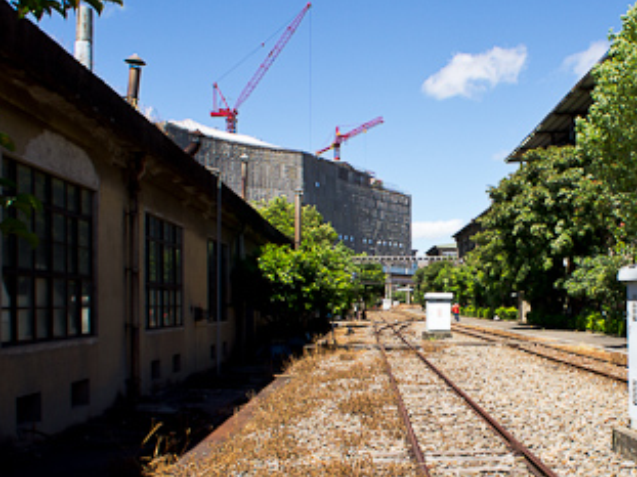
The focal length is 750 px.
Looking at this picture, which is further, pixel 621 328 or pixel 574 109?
pixel 574 109

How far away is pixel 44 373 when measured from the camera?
9876 millimetres

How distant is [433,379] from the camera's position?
1589cm

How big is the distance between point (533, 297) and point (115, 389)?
35221mm

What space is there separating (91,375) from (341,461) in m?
4.88

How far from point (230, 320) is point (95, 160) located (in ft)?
35.8

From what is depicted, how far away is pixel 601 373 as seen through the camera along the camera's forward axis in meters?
15.4

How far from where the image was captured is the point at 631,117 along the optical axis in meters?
21.3

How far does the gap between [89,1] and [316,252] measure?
20.0 metres

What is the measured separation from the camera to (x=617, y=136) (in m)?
22.1

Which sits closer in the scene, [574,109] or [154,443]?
[154,443]

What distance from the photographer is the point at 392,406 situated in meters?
11.8

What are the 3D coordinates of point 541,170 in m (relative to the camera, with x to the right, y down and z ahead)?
(12.00, -3.66, 39.11)

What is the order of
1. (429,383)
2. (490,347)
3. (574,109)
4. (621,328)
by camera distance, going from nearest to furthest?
(429,383)
(490,347)
(621,328)
(574,109)

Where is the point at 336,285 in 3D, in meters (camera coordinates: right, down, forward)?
(0.68, 1.54, 24.26)

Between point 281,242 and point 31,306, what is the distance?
18019 mm

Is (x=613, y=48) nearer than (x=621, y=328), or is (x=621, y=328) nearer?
(x=613, y=48)

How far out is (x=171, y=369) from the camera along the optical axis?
612 inches

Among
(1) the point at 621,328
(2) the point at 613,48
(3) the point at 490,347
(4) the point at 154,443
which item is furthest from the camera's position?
(1) the point at 621,328

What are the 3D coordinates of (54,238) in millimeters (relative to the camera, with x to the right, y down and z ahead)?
(-3320, 53, 10624)

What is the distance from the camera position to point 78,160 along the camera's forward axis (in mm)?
11150

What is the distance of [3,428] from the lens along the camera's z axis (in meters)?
8.84

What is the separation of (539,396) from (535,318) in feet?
117
